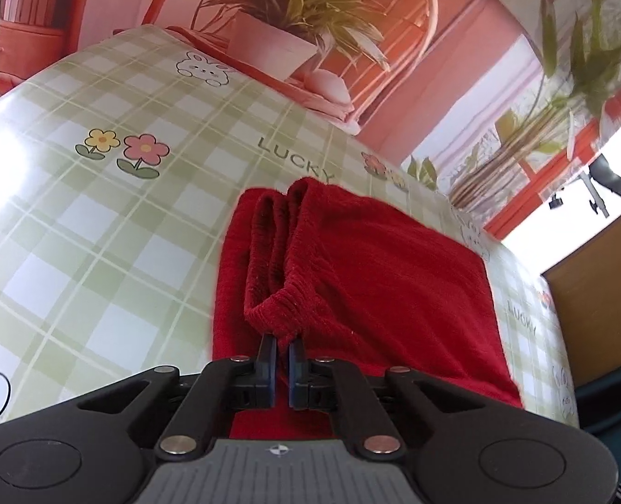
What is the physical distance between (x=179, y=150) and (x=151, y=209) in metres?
0.08

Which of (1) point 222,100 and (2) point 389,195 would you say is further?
(2) point 389,195

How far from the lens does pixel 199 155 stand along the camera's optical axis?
299 millimetres

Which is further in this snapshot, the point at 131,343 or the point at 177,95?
the point at 177,95

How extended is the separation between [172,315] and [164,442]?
15.6cm

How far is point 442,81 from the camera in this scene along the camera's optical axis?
514 millimetres

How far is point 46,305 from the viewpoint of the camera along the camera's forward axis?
0.527 feet

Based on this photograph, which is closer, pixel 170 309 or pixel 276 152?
pixel 170 309

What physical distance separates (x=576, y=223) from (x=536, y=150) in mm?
448

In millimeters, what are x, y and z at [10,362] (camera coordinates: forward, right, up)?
(131, -160, -59)

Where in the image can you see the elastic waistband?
[288,289]

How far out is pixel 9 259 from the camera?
0.524 ft

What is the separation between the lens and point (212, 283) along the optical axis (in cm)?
23.0

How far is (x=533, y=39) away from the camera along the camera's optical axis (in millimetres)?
415

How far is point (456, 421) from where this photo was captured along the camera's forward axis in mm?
66

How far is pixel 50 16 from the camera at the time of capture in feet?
1.26

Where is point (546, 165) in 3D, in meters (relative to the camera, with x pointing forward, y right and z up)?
(0.611, 0.506, 0.185)

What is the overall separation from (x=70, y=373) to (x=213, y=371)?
0.12m
